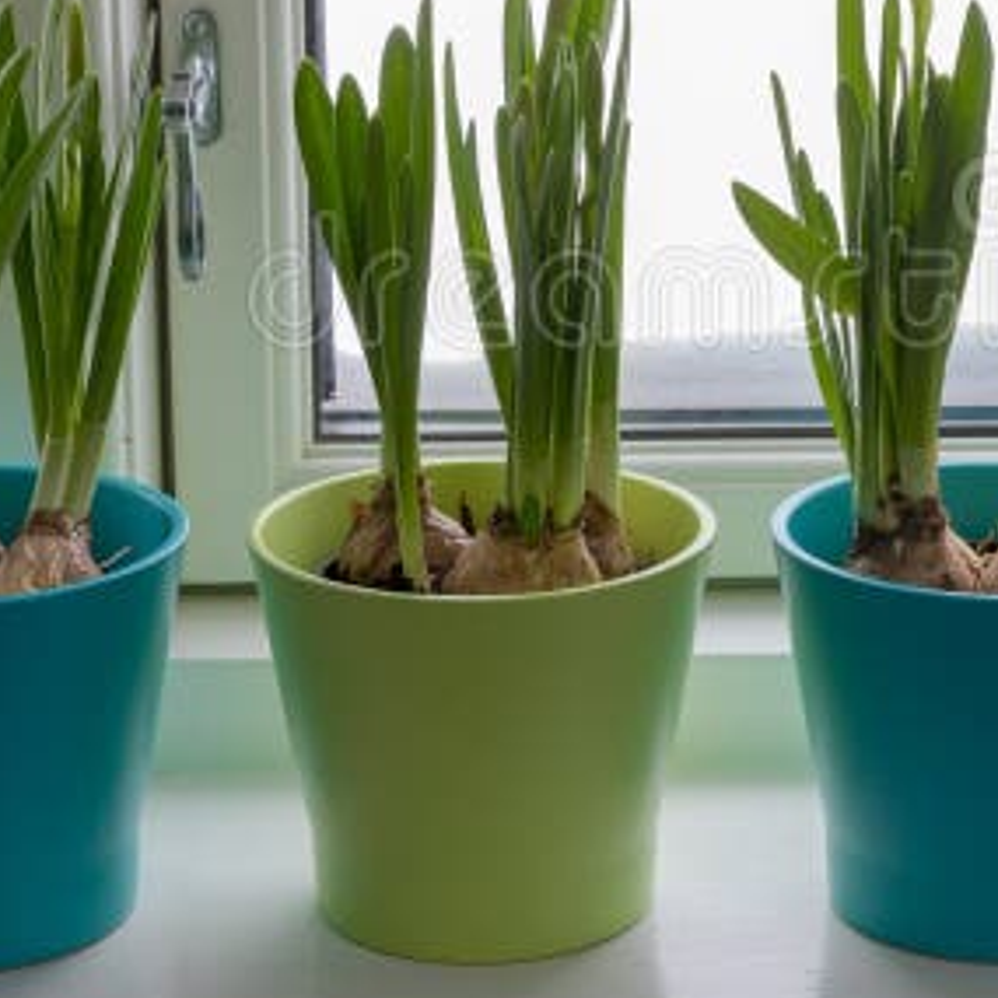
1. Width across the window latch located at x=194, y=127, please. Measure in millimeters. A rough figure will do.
My estimate is 17 millimetres.
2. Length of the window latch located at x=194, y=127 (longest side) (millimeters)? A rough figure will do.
81 millimetres end to end.
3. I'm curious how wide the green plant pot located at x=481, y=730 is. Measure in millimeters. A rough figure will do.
136 millimetres
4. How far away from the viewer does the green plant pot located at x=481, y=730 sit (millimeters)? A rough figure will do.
Around 1046 millimetres.
